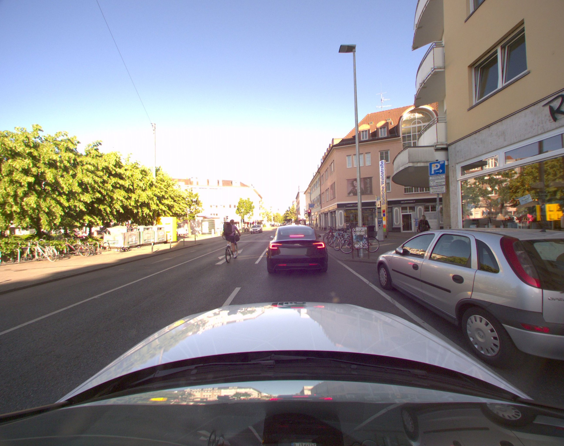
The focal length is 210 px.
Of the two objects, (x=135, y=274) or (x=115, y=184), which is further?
(x=115, y=184)

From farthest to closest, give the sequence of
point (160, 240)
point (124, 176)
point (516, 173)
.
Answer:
point (160, 240), point (124, 176), point (516, 173)

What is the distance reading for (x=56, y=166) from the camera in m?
11.6

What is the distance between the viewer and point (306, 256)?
19.0 feet

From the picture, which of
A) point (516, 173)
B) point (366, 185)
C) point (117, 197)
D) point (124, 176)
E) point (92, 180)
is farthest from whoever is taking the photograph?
point (366, 185)

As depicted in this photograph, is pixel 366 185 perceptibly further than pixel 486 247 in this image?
Yes

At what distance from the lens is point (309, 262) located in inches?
227

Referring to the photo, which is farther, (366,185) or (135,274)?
(366,185)

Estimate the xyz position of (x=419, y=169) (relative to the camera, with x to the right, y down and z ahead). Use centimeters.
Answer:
(596, -232, 943)

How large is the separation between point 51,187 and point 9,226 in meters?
2.36

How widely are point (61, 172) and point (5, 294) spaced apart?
8.88 m

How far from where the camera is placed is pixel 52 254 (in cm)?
1026

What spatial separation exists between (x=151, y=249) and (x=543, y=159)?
19.0 meters

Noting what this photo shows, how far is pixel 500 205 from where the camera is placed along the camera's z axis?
281 inches

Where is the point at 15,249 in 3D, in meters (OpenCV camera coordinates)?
(-12.56, 1.28, 9.79)

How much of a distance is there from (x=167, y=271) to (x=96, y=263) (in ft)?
17.6

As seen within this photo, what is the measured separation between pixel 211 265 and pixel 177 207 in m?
15.7

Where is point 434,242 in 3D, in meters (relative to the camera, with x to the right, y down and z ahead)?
(2.30, 0.32, 3.27)

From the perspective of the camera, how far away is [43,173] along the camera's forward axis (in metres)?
10.8

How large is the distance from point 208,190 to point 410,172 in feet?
257

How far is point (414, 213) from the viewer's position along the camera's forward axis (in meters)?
24.3

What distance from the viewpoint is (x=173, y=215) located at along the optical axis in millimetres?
22519

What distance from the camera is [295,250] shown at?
5.86 m
